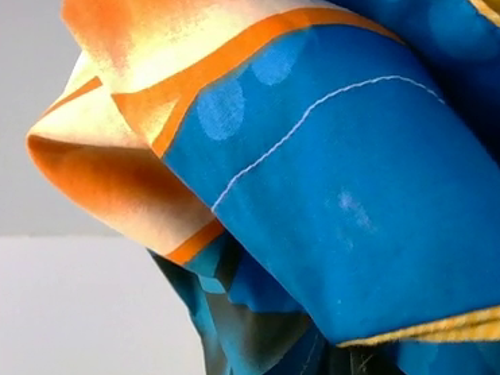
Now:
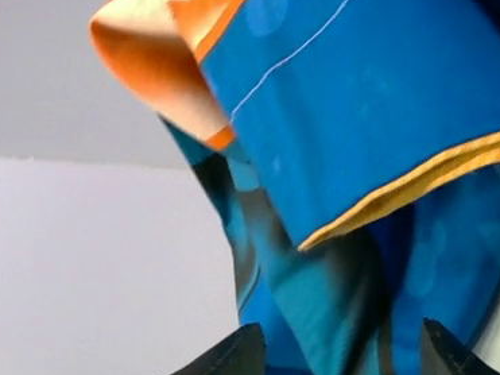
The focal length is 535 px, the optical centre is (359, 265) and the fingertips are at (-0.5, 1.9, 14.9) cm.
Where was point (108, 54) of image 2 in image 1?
[49, 168]
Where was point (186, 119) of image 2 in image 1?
[141, 233]
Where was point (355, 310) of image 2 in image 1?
out of view
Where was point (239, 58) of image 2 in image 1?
[200, 159]
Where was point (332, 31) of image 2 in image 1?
[299, 141]
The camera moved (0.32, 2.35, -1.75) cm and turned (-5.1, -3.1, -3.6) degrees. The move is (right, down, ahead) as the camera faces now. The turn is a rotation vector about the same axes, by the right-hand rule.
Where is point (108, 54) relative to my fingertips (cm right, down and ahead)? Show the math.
In image 1: (49, 168)
Lens distortion: small
With the camera's turn undone = (49, 168) rotated by (5.1, 3.1, 3.6) degrees = (88, 103)
Disparity in y = 103 - 54 = 49 px
Pixels from centre = 103 - 265 = -162 px
Depth = (focal length * move down - pixels from centre * move ahead) / disparity = (535 * 2.35 - (-162) * (-1.75)) / 49 = (1257.25 - 283.5) / 49 = 973.75 / 49 = 19.9 cm
Right of the camera ~ -9.5 cm
Down from the camera ~ -8.0 cm
Offset = (right, down, depth) - fingertips = (-9.5, -8.0, 19.9) - (-0.5, 1.9, 14.9) = (-9.0, -9.9, 5.0) cm
If I closed now, would that point be between the fingertips? no
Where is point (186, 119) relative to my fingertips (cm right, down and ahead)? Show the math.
In image 1: (141, 233)
Lens distortion: small
With the camera's turn undone = (141, 233) rotated by (5.1, 3.1, 3.6) degrees = (176, 173)
Disparity in y = 173 - 119 = 54 px
Pixels from centre = 173 - 265 = -92 px
Depth = (focal length * move down - pixels from centre * move ahead) / disparity = (535 * 2.35 - (-92) * (-1.75)) / 54 = (1257.25 - 161) / 54 = 1096.25 / 54 = 20.3 cm
Right of the camera = (x - centre x) * depth / focal length = (186 - 359) * 20.3 / 535 = -6.6 cm
Down from the camera = (y - centre y) * depth / focal length = (119 - 265) * 20.3 / 535 = -5.5 cm
Offset = (right, down, depth) - fingertips = (-6.6, -5.5, 20.3) - (-0.5, 1.9, 14.9) = (-6.1, -7.4, 5.4) cm
If I closed now, would that point be between the fingertips? no
